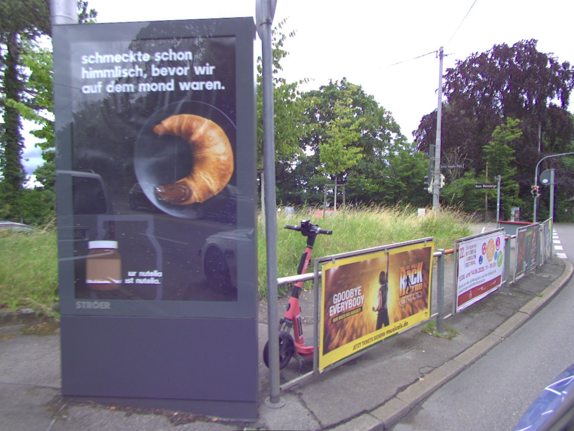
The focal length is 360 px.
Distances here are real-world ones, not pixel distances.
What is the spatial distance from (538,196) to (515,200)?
1898 mm

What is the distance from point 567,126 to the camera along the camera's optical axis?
1434 inches

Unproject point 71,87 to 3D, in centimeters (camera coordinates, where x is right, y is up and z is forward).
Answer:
(-150, 85, 240)

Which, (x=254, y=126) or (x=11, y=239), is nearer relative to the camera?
(x=254, y=126)

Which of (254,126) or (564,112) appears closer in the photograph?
(254,126)

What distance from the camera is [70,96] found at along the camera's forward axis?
7.88 feet

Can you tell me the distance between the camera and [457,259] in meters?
4.52

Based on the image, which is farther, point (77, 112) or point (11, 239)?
point (11, 239)

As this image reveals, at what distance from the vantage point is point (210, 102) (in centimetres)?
234

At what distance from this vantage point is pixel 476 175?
33.7m

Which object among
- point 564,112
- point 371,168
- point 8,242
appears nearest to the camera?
point 8,242

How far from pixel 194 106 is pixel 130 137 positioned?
0.48 m

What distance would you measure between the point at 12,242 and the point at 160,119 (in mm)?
4053

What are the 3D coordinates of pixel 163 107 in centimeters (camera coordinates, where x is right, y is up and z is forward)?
(-84, 70, 235)

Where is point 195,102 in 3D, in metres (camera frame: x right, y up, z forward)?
(-0.62, 0.73, 2.36)

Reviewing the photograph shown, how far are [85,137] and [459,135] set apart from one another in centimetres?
4475

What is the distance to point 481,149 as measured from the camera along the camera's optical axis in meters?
40.1

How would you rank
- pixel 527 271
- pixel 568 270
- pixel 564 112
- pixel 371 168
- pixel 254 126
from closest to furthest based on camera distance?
pixel 254 126, pixel 527 271, pixel 568 270, pixel 371 168, pixel 564 112

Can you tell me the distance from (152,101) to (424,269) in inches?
260

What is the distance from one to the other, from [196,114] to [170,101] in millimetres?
198

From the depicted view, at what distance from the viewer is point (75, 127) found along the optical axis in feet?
7.86

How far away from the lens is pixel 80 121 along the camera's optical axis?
238cm

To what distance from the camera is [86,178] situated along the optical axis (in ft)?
7.88
